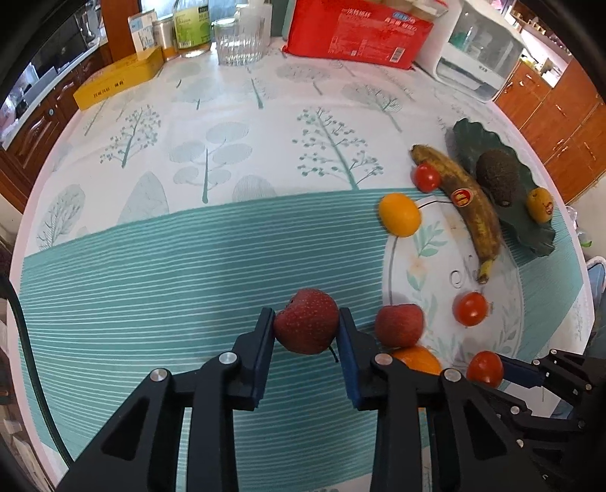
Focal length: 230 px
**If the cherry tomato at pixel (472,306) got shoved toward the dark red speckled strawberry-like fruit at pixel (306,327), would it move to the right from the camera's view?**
no

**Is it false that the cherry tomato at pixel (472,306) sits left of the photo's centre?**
yes

